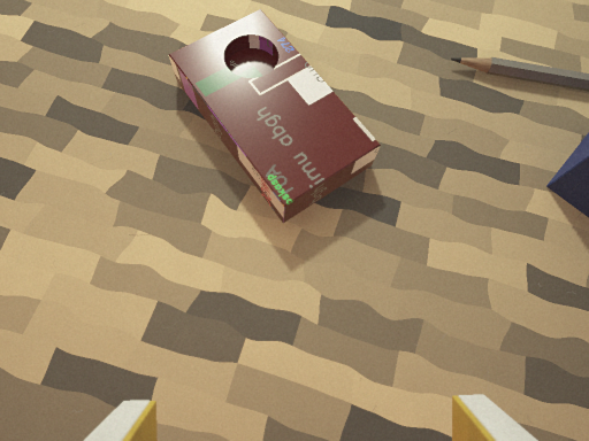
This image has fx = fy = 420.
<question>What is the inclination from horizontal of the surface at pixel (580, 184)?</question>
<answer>90°.</answer>
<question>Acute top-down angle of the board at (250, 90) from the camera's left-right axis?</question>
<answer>54°.</answer>
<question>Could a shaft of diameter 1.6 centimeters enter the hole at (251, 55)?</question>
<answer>Yes.</answer>
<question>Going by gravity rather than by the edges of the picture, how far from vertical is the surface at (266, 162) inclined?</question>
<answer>90°.</answer>
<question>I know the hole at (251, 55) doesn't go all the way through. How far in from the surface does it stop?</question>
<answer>0.8 centimeters.</answer>
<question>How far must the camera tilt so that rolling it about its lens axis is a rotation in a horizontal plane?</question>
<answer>21°.</answer>
